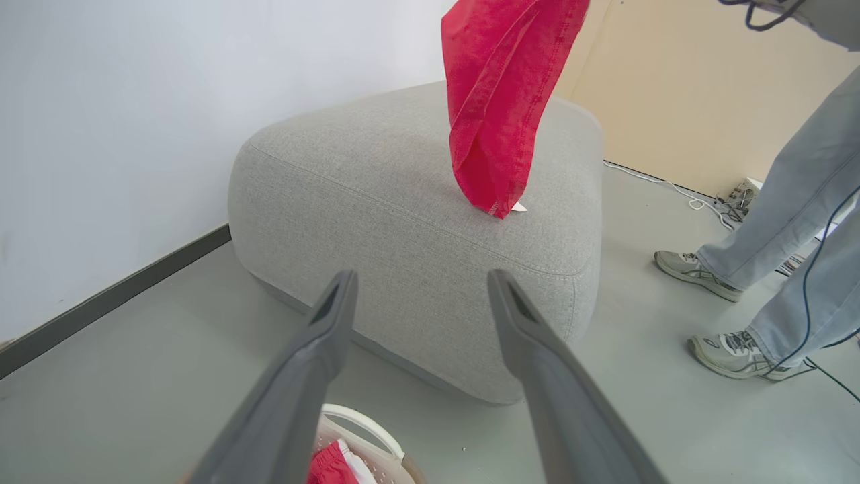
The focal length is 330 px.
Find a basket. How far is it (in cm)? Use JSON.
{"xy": [383, 466], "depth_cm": 34.5}
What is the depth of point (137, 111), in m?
0.48
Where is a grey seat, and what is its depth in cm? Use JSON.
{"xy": [347, 200], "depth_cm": 41.5}
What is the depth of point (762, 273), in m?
0.85
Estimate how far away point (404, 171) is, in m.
0.43
